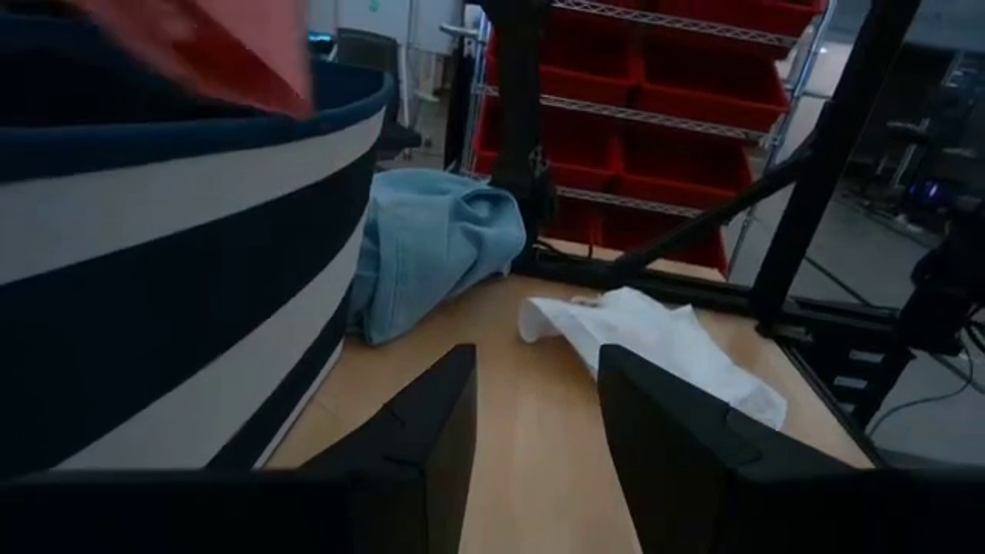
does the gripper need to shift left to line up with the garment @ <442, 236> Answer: yes
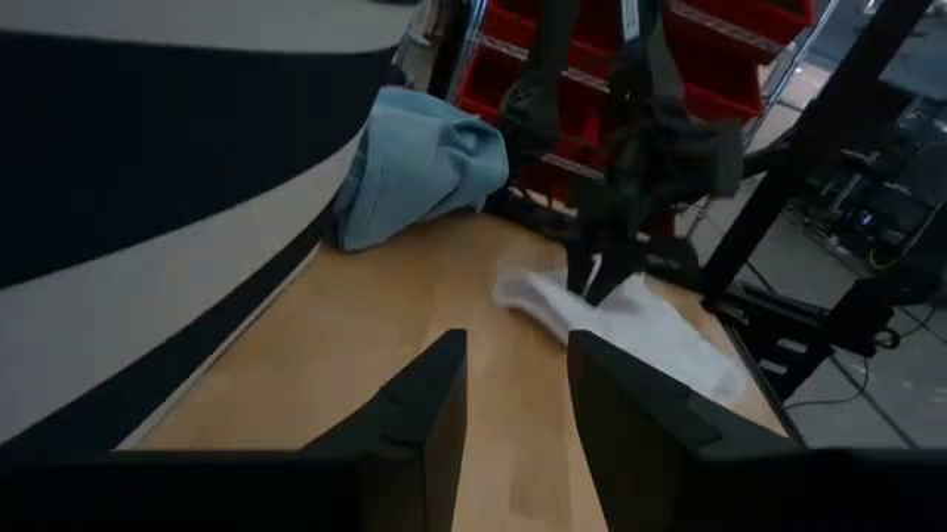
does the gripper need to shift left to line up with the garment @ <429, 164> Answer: yes
